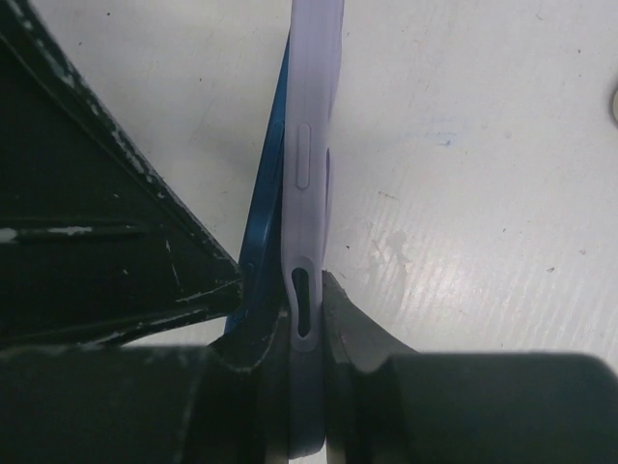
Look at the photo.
measured depth of the surface at (506, 278) ... 0.178 metres
camera range to the surface at (205, 50) ... 0.177 metres
point-to-point distance the surface at (38, 139)–the surface at (36, 78) ... 0.010 metres
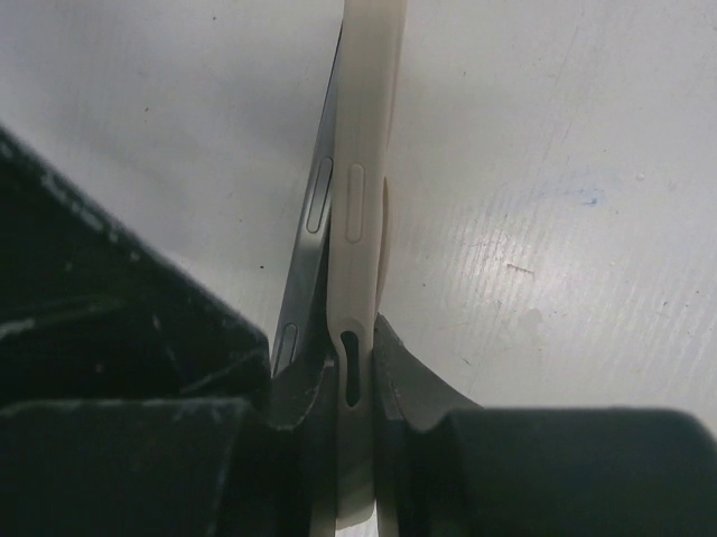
measured depth of the surface at (340, 470) ... 0.111 metres
camera range to the surface at (586, 197) ... 0.163 metres
point-to-point distance the surface at (567, 114)–the surface at (140, 214) ... 0.175 metres
